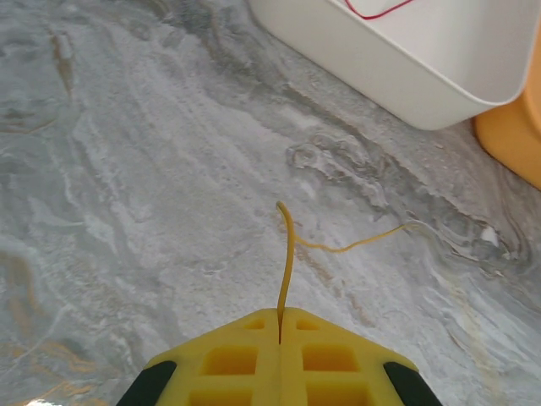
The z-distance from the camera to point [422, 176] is 12.6 inches.
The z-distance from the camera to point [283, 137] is 11.2 inches.
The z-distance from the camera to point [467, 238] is 12.6 inches.
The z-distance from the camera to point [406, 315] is 11.2 inches.
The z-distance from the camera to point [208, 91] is 10.7 inches.
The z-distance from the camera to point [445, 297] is 11.8 inches.
